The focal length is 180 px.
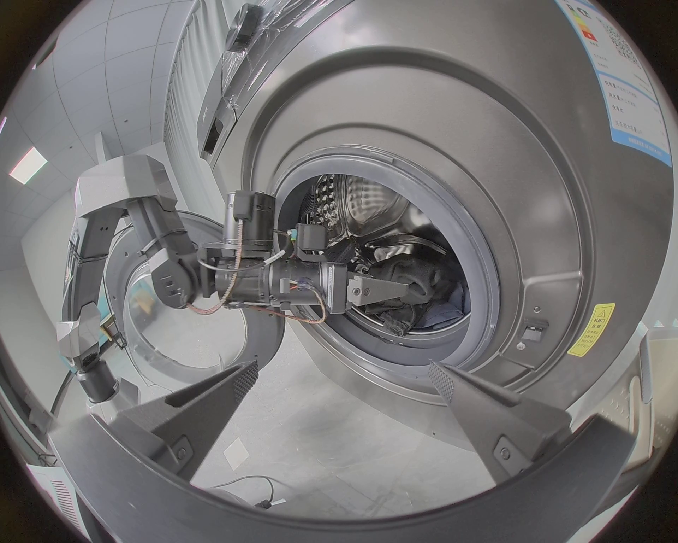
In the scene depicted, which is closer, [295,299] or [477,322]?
[477,322]

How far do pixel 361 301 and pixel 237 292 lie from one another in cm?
12.7

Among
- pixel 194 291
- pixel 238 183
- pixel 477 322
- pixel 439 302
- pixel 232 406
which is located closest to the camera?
pixel 232 406

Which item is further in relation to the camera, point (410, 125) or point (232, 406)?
point (410, 125)

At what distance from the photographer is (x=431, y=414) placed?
0.905ft

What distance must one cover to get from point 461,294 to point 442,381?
0.999 ft

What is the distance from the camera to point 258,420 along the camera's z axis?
515 mm

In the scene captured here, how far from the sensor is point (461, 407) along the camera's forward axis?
0.203ft

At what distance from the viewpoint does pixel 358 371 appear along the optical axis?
364 millimetres

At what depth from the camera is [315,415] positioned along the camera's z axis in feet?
1.647

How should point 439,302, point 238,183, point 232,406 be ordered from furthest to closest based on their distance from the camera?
point 439,302 → point 238,183 → point 232,406

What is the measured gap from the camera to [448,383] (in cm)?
7.3

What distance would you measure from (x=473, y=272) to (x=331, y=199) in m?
0.470

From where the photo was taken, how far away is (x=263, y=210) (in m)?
0.168

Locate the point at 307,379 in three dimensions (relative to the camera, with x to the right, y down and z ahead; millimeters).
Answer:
(-126, 419, 643)

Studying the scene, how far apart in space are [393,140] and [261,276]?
0.543ft

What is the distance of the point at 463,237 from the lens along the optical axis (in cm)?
10.7

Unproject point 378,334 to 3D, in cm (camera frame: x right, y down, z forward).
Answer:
(7.7, 12.8, 35.2)

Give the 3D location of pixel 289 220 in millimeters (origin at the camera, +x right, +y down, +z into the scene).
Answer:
(-77, -78, 273)

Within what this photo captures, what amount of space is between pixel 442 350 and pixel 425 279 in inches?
4.98

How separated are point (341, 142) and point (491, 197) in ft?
0.384

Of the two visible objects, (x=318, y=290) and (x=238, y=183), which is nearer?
(x=318, y=290)

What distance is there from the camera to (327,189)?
1.608 ft
